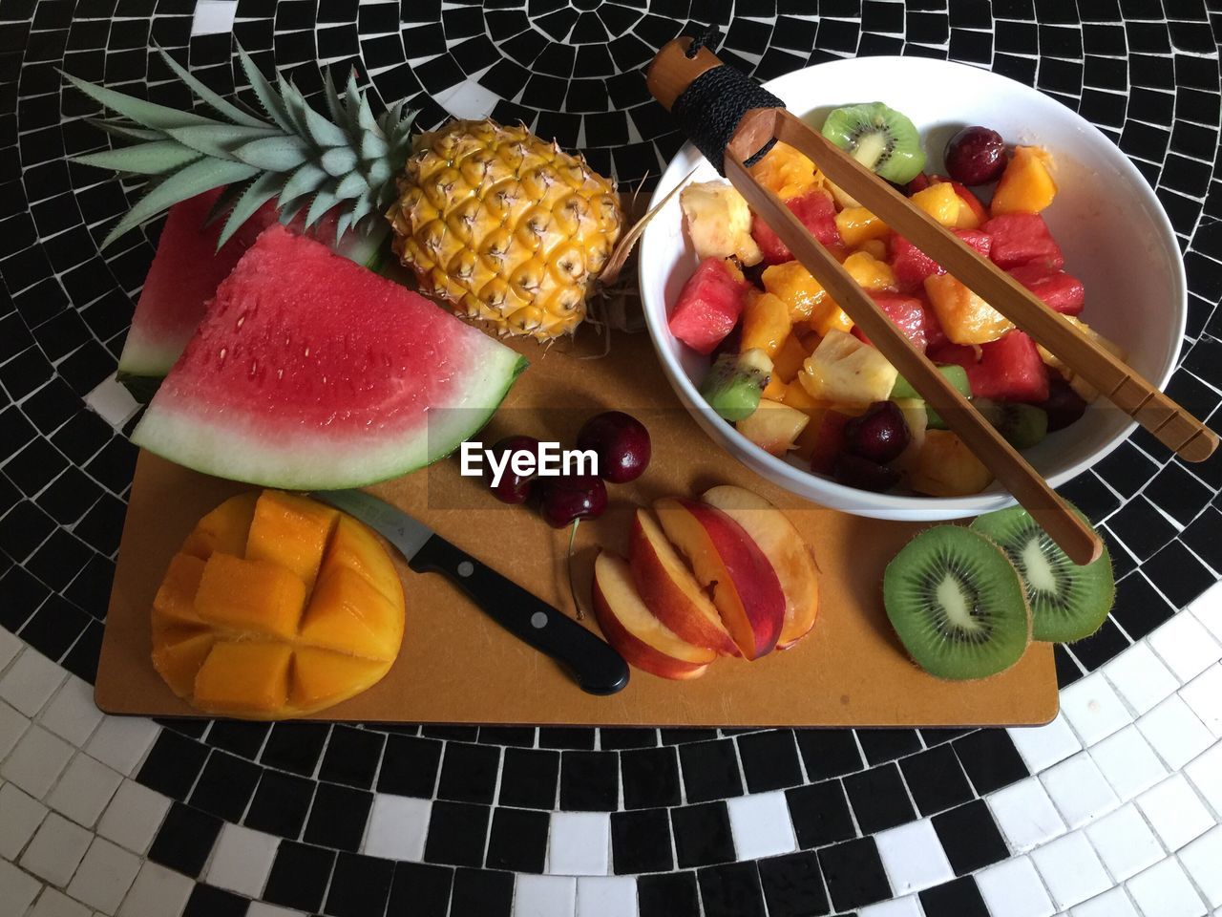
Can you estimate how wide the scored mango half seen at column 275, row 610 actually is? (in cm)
8.9 centimetres
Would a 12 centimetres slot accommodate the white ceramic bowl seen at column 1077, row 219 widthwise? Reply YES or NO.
NO
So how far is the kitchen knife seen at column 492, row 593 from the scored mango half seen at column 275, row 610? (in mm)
85 millimetres
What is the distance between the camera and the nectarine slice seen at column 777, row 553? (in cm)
45.2 centimetres
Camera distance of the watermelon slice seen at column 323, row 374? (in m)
0.461 metres
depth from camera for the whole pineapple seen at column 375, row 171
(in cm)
46.0 centimetres
